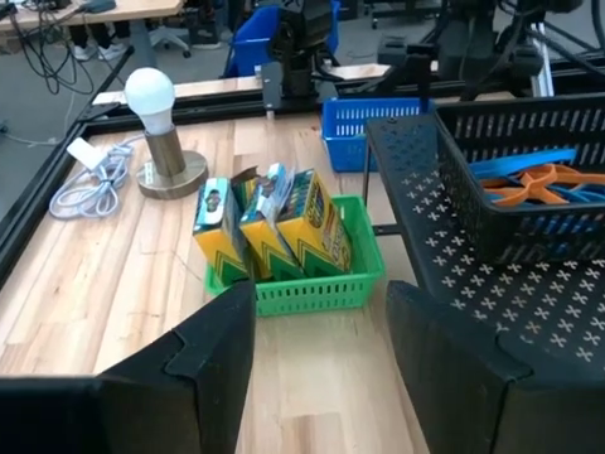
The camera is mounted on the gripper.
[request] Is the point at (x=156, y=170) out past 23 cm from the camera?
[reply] yes
